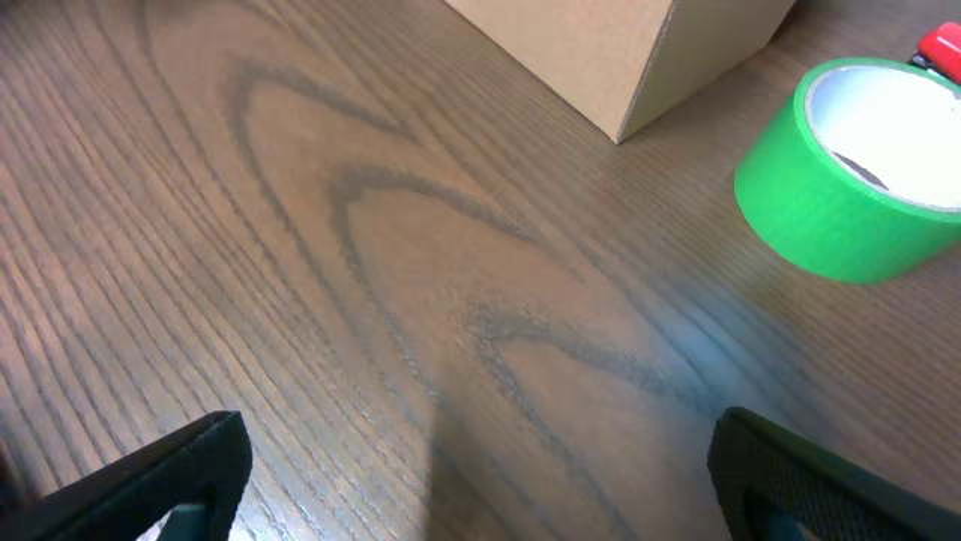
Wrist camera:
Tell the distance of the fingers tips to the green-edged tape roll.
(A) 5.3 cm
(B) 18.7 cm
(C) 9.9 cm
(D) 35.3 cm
B
